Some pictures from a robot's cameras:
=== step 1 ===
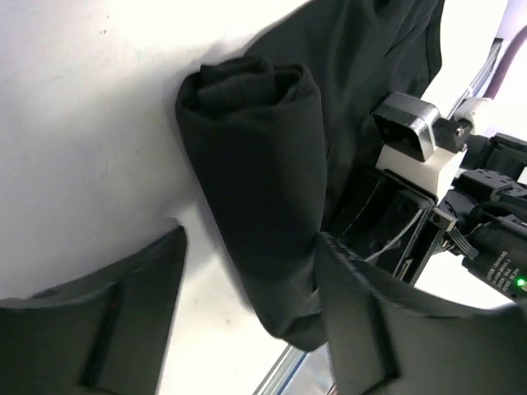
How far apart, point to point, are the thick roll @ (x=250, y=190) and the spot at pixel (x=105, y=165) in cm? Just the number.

5.4

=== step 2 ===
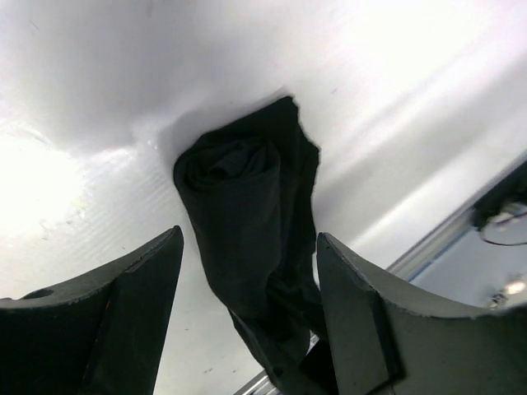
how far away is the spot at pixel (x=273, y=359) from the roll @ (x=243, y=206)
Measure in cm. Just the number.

11.6

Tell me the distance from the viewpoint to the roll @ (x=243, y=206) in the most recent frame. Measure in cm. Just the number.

20.1

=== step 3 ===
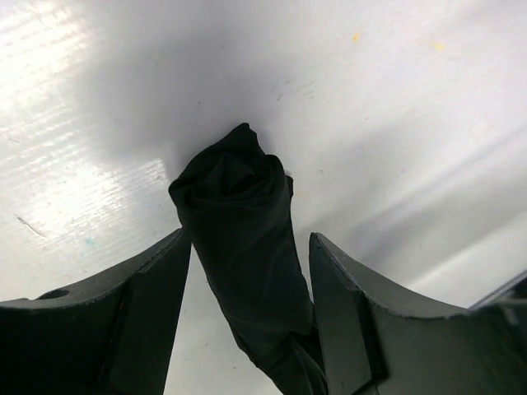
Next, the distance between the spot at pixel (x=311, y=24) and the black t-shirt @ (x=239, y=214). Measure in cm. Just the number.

11.7

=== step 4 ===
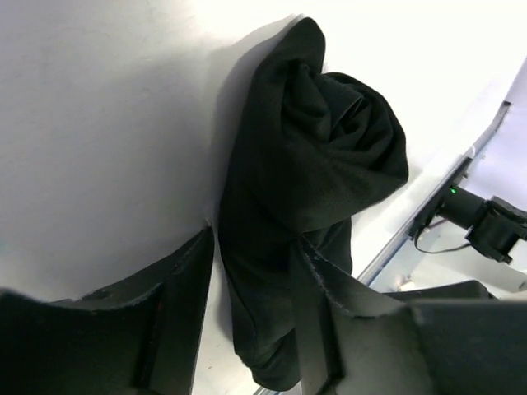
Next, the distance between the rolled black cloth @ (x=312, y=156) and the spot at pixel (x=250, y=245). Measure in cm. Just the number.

5.1

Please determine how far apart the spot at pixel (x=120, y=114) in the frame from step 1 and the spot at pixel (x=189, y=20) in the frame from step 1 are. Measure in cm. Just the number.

4.1

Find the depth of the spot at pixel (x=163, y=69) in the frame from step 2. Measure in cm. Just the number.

17.2

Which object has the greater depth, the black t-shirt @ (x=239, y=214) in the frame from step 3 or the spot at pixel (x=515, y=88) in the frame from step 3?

spot at pixel (x=515, y=88) in the frame from step 3

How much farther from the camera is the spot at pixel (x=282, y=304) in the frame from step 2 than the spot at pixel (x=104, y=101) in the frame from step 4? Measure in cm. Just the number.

17.9

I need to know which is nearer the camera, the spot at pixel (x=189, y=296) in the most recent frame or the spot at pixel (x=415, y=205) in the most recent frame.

spot at pixel (x=189, y=296) in the most recent frame

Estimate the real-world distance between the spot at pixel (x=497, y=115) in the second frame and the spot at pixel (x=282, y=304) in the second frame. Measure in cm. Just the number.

33.6

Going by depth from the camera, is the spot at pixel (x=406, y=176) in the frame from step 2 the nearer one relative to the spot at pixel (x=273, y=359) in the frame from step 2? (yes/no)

No

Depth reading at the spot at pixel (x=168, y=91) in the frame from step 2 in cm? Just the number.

18.0

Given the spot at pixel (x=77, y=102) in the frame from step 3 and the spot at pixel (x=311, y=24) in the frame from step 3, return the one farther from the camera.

spot at pixel (x=311, y=24) in the frame from step 3

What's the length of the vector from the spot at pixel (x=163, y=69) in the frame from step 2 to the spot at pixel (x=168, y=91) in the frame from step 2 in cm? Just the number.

1.2

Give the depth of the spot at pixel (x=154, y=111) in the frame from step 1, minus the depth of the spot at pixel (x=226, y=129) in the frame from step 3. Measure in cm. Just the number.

-7.8

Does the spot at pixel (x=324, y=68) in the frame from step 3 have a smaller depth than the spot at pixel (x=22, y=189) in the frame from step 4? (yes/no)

No

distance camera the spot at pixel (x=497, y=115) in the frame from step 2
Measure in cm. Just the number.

37.2

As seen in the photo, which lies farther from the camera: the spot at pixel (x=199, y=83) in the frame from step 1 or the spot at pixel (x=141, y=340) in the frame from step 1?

spot at pixel (x=199, y=83) in the frame from step 1

